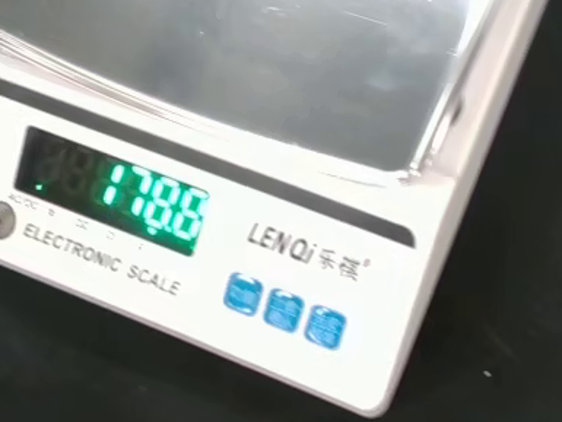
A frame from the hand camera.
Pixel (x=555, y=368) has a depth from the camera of 0.328 m.
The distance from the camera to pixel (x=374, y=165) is 0.287 m.
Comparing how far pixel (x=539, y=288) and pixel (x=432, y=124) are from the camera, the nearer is pixel (x=432, y=124).
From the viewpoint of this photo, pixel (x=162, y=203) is 0.331 m away.
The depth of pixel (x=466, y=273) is 0.345 m.
